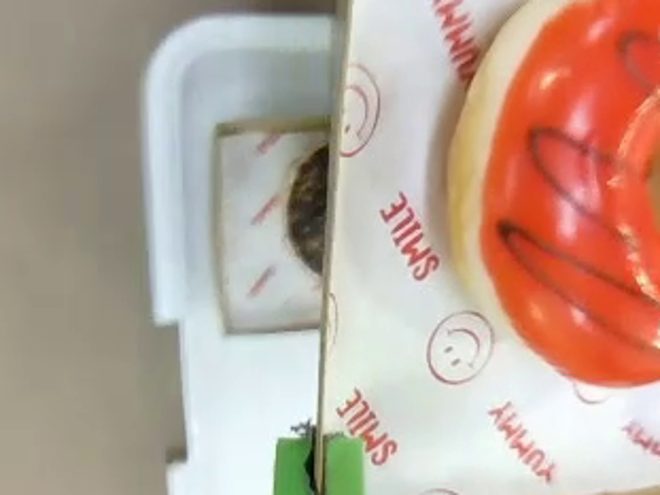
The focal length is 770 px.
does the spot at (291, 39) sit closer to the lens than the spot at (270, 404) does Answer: Yes.
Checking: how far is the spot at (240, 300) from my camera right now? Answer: 48.4 cm.
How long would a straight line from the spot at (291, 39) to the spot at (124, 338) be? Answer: 21.7 cm.
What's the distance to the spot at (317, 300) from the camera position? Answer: 49.6 cm.
